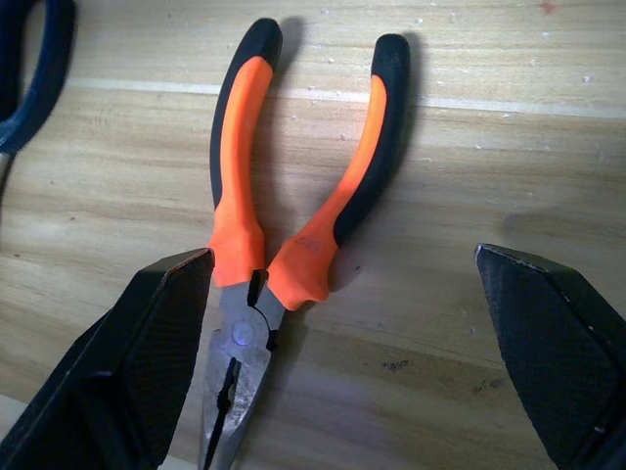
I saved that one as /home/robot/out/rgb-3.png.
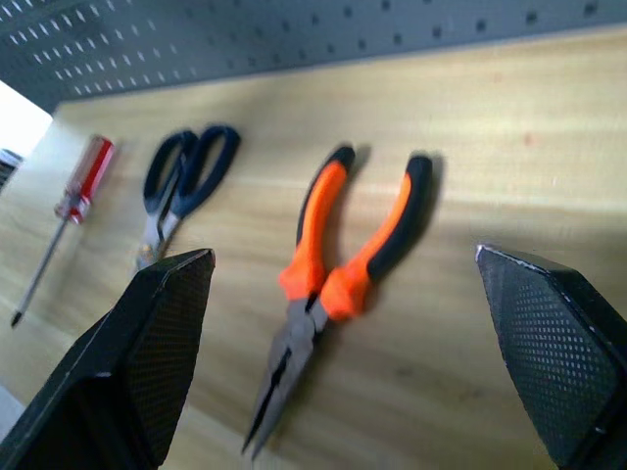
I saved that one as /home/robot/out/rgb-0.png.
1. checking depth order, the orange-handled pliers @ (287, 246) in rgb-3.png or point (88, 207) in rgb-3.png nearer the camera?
the orange-handled pliers @ (287, 246) in rgb-3.png
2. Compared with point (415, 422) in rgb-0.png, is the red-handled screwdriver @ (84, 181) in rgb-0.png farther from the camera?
yes
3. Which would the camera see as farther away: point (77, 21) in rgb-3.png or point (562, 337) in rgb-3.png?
point (77, 21) in rgb-3.png
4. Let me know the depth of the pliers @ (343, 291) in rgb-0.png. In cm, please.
approximately 17.3 centimetres
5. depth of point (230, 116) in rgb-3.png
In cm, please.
approximately 13.0 centimetres
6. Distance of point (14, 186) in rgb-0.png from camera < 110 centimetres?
yes
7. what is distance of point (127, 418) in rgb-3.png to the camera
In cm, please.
approximately 6.0 centimetres
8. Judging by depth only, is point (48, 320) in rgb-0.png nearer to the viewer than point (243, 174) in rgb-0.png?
no
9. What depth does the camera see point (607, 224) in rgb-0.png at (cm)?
approximately 14.5 centimetres
